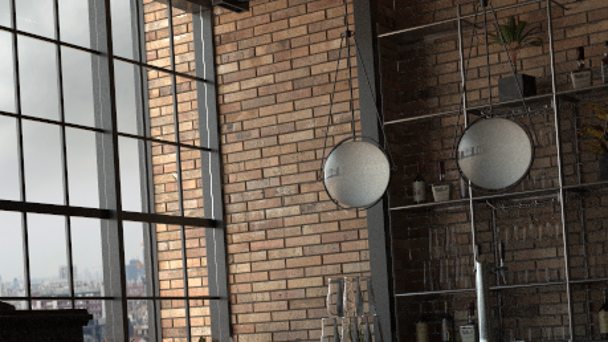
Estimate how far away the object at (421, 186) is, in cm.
782.6
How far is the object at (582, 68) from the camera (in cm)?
716.0
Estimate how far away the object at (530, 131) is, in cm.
726.2
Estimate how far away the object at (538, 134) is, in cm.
739.4
